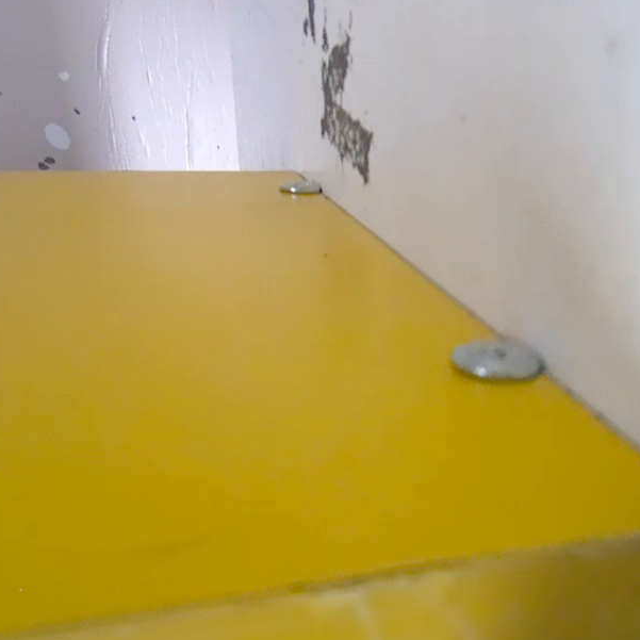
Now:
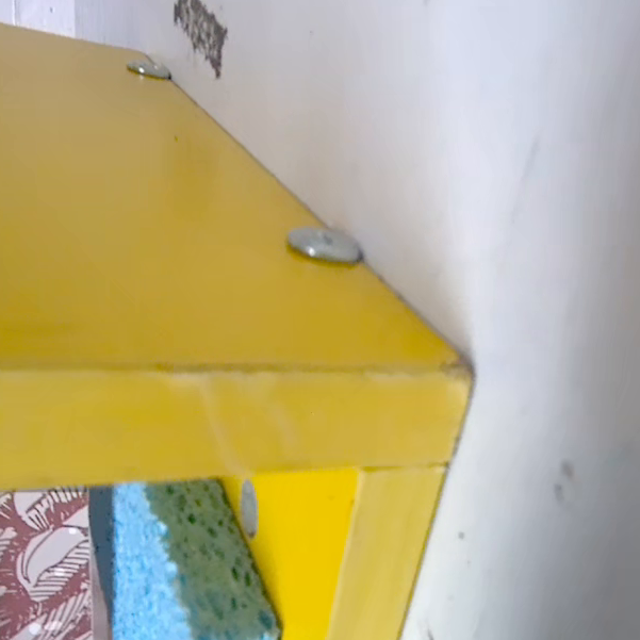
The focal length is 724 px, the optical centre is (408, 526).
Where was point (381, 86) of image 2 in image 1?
[554, 163]
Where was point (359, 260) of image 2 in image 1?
[540, 373]
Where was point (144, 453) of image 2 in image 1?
out of view
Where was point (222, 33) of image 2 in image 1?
[367, 138]
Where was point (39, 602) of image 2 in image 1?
out of view
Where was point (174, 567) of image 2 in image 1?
out of view
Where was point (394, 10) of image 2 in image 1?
[565, 69]
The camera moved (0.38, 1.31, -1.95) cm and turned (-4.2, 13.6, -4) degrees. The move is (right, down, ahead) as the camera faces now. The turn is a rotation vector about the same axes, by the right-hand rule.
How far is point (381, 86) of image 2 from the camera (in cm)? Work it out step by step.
Same point in image 1: (554, 163)
Lens distortion: small, but non-square pixels can throw off triangulation
Estimated depth ≈ 9.7 cm
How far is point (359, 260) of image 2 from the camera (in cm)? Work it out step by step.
Same point in image 1: (540, 373)
Lens distortion: small, but non-square pixels can throw off triangulation
Estimated depth ≈ 10.5 cm
